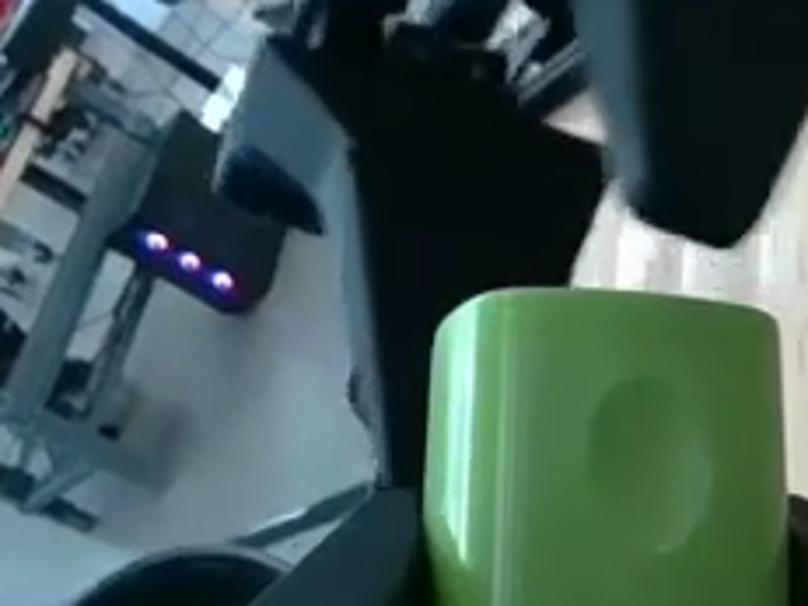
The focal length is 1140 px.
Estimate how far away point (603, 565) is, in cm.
9.1
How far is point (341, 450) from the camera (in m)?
2.754
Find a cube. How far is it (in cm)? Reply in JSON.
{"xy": [610, 506], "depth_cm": 9.2}
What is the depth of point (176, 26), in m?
4.305
